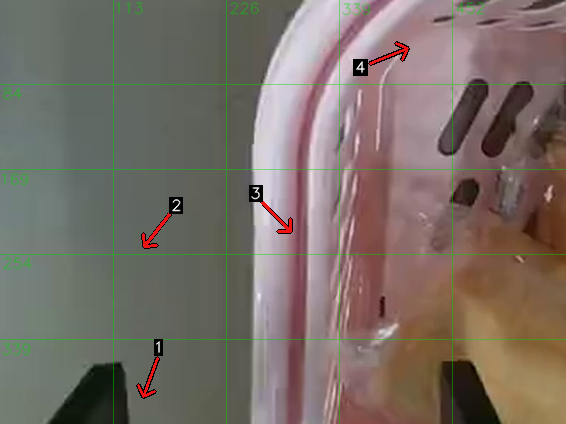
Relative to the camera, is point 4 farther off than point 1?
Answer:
No
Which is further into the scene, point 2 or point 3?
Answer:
Point 2
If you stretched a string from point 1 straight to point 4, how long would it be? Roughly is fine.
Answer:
19 cm
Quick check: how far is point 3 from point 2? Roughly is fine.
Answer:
18 cm
